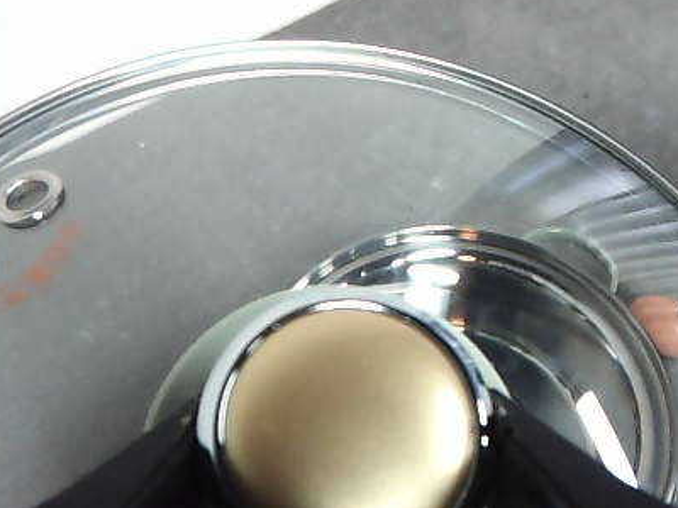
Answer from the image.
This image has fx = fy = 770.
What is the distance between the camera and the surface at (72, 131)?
26.9 cm
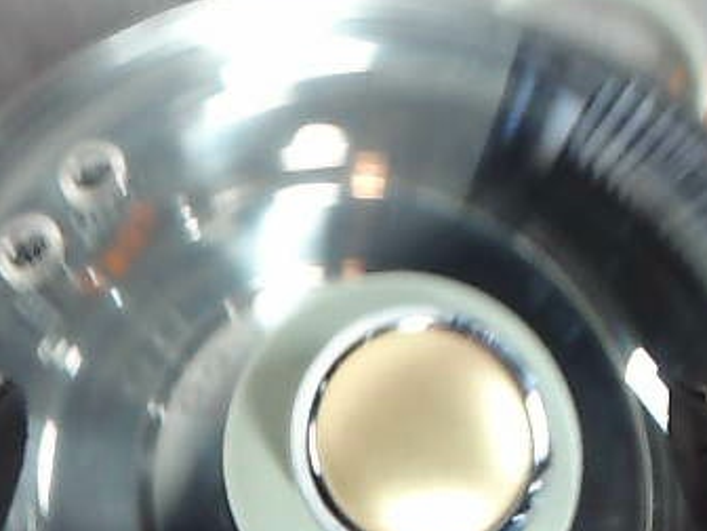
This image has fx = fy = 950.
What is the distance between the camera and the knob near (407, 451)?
17.3 cm
